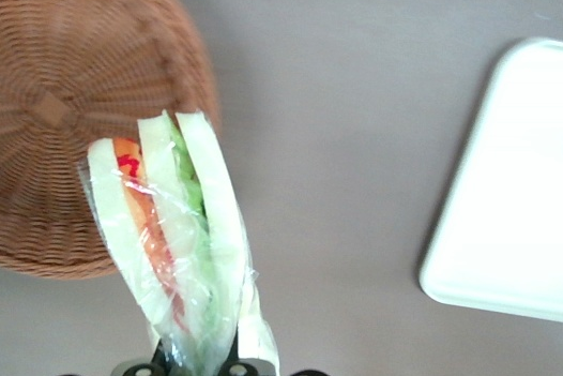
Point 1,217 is 2.7 cm above the table.
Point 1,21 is 1.6 cm above the table.
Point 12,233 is 3.4 cm above the table.
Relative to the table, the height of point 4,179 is 1.6 cm.
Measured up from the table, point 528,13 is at 0.0 cm.
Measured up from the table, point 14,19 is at 1.6 cm.
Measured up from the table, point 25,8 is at 1.6 cm.
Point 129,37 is 1.7 cm above the table.
